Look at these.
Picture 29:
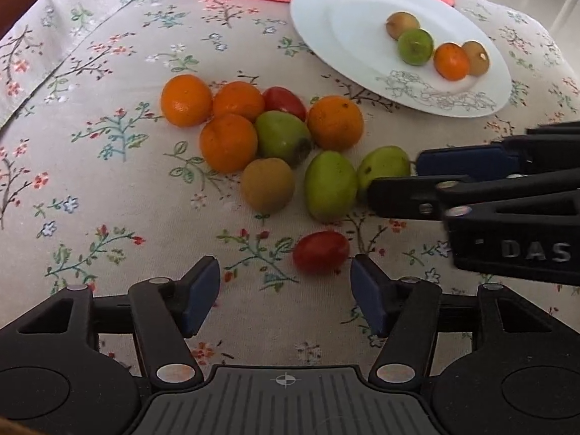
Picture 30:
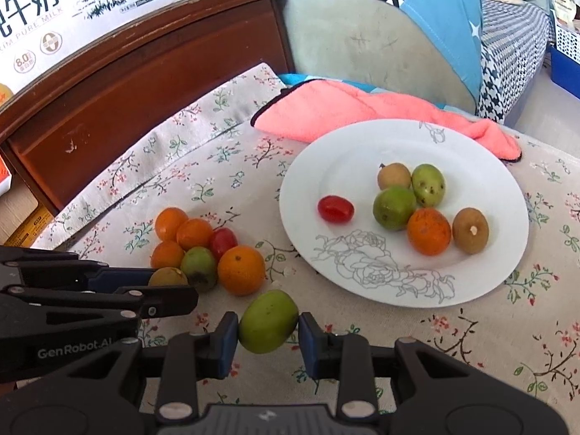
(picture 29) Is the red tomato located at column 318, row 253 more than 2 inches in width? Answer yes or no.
no
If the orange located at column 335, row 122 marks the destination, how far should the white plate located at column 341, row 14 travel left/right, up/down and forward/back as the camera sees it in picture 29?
0.8 inches left; 4.4 inches down; 4.0 inches back
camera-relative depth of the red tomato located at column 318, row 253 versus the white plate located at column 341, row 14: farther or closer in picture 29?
closer
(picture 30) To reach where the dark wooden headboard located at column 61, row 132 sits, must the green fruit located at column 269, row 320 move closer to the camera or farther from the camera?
farther
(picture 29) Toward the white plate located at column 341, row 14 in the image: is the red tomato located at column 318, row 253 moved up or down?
up
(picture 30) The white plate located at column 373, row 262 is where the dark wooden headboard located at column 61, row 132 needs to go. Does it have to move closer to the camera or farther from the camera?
closer
